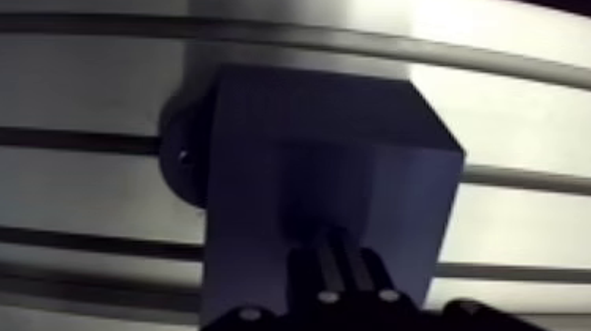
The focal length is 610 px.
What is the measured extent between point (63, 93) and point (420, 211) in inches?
5.71

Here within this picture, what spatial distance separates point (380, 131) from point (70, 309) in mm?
170

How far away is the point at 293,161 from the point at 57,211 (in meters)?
0.13

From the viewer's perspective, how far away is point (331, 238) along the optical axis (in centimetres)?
17.2

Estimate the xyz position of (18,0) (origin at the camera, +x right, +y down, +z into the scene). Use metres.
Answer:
(-0.106, -0.066, 0.211)

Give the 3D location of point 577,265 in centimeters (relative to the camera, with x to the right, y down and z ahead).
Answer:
(14.4, 4.8, 28.0)

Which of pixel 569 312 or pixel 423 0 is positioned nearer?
pixel 423 0

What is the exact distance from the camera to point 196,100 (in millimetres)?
233

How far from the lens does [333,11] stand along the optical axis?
0.22 m

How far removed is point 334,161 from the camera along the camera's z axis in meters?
0.17

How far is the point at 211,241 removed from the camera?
179 millimetres

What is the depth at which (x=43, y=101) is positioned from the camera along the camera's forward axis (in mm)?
230

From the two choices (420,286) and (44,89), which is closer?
(420,286)

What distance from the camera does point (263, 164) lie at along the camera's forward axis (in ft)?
0.56

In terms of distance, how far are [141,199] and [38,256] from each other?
62mm

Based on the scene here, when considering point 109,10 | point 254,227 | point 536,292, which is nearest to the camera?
point 254,227

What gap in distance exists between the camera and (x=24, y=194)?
24.7cm

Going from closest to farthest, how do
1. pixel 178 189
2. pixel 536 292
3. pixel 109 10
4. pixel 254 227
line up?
pixel 254 227, pixel 109 10, pixel 178 189, pixel 536 292

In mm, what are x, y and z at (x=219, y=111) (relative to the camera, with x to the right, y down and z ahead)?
(-22, -16, 179)

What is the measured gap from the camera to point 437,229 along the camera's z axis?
18.5 centimetres

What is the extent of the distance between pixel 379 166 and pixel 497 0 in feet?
0.32

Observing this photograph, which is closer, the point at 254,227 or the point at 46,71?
the point at 254,227

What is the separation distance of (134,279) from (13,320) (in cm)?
6.5
